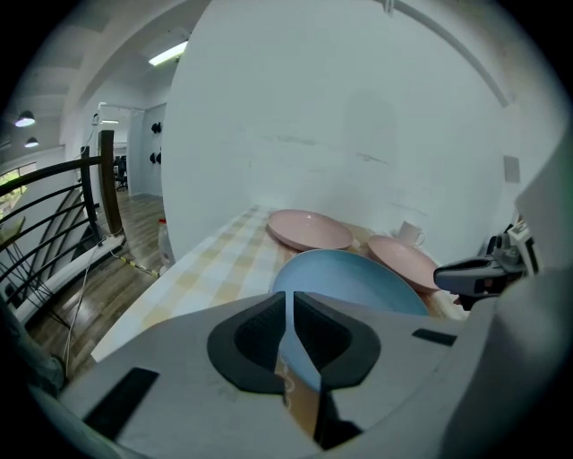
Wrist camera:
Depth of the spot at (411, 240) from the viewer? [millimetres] 421 mm
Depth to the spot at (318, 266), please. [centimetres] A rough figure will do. 24 cm
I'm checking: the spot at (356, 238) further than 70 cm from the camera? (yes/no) No
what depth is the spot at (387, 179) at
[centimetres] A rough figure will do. 47 cm
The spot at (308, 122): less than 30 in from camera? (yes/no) Yes
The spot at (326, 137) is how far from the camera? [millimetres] 437 mm
